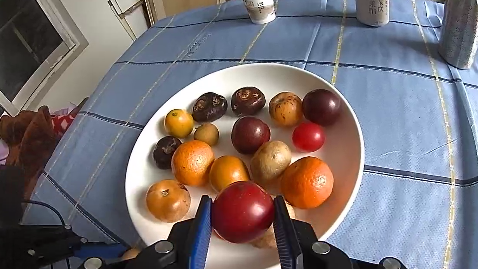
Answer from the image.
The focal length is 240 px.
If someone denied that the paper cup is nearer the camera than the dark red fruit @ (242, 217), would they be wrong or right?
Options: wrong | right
right
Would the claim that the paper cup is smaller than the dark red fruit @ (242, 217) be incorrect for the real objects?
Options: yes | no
yes
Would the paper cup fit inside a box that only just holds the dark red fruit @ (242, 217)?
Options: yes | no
no
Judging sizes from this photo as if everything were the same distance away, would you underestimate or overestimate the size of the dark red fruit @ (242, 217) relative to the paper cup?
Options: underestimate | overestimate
overestimate
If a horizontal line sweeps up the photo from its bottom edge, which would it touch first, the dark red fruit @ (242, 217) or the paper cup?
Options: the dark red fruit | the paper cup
the dark red fruit
